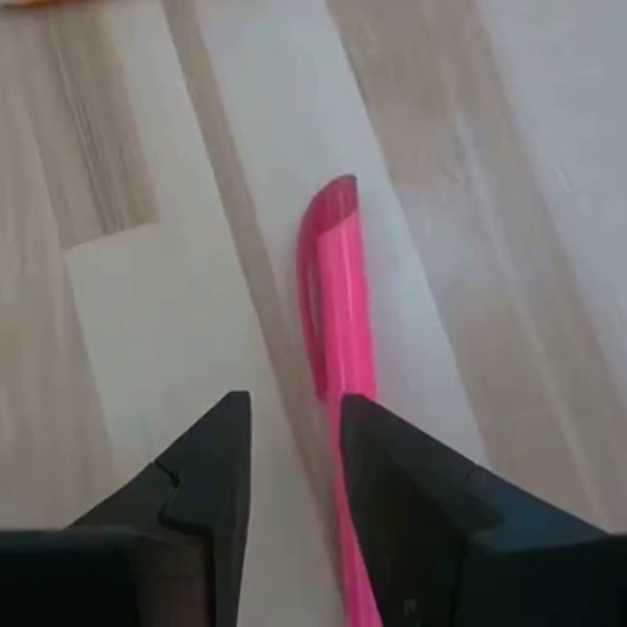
Sideways, where's the pink pen compared to the fingertips? right by 0.4 inches
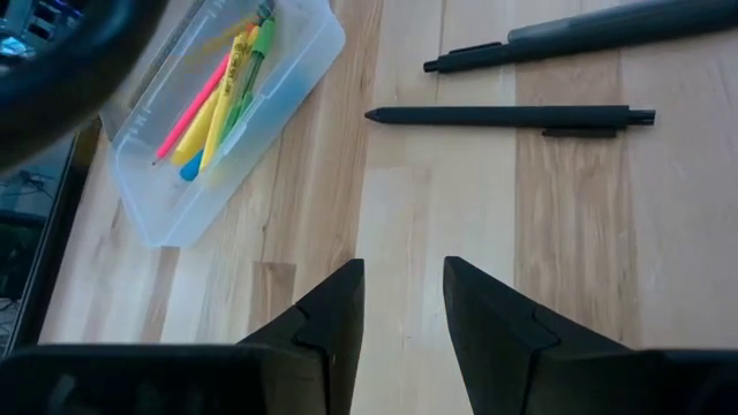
Sideways, where's the yellow pen at pixel [239, 51] compared to the fingertips? left by 4.6 inches
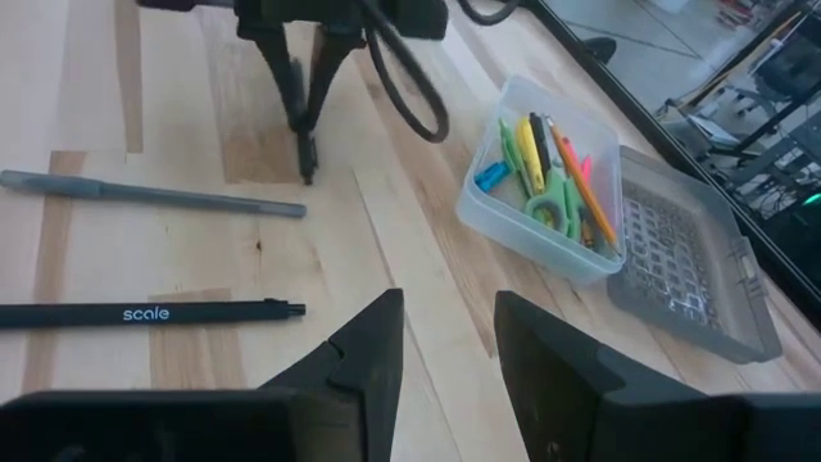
Sideways, where's the orange pencil at pixel [571, 164] compared to the fingertips? right by 5.4 inches
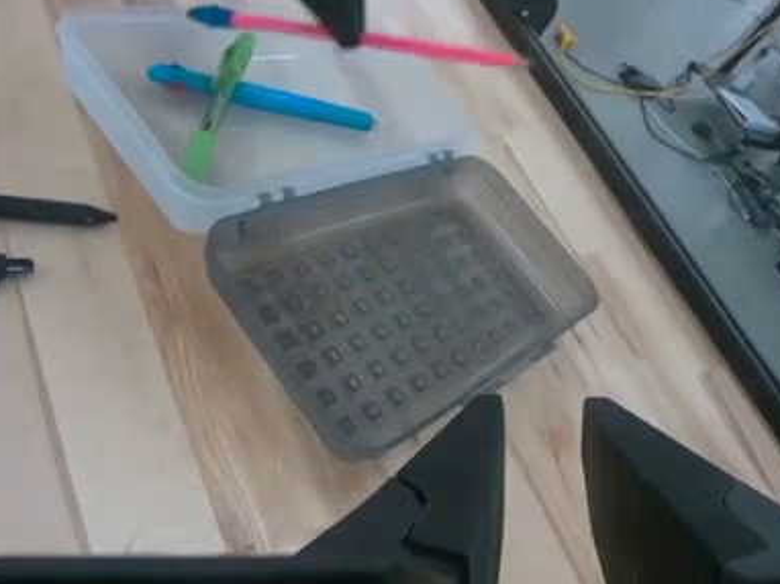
Sideways, where's the blue pen at pixel [278, 101] compared to the fingertips? left by 5.3 inches
